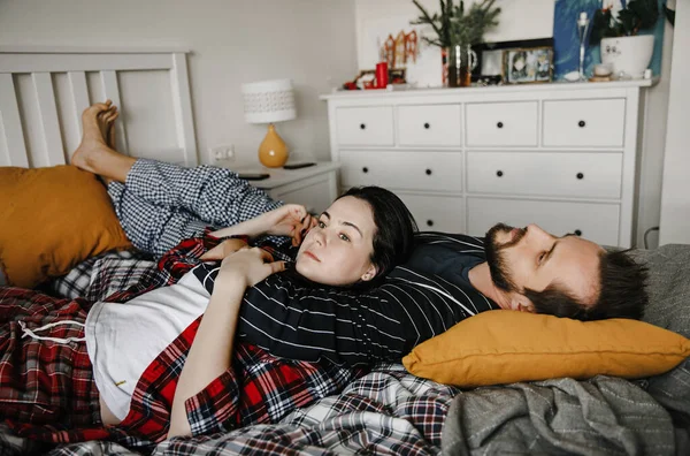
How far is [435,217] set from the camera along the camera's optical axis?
3.19 metres

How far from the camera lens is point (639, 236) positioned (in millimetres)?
3121

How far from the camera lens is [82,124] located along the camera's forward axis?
7.08 feet

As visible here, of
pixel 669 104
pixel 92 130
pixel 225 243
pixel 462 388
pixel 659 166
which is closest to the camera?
pixel 462 388

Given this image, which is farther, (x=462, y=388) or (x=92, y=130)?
(x=92, y=130)

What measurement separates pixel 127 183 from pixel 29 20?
67 cm

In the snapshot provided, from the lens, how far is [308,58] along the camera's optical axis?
11.0 feet

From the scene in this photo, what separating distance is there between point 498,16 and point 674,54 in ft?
3.36

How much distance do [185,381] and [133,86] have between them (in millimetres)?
1650

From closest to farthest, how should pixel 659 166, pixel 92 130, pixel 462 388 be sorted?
pixel 462 388
pixel 92 130
pixel 659 166

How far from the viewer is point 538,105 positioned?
2.78 metres

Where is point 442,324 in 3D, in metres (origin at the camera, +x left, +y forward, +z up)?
(-0.20, 1.19, -0.20)

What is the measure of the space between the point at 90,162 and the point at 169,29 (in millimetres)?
811

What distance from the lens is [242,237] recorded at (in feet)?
5.38

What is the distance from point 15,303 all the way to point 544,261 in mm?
1305

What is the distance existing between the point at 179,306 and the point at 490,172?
2.12 metres

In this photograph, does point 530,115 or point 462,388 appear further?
point 530,115

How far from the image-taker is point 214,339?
109 cm

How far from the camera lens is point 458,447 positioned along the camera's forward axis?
2.77 feet

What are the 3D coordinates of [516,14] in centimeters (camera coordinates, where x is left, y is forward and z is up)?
(-96, 320, 119)

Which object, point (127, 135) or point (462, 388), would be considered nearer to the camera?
point (462, 388)

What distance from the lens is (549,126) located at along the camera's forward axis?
2.79 m

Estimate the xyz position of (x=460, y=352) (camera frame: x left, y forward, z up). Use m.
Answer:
(-0.21, 1.04, -0.23)
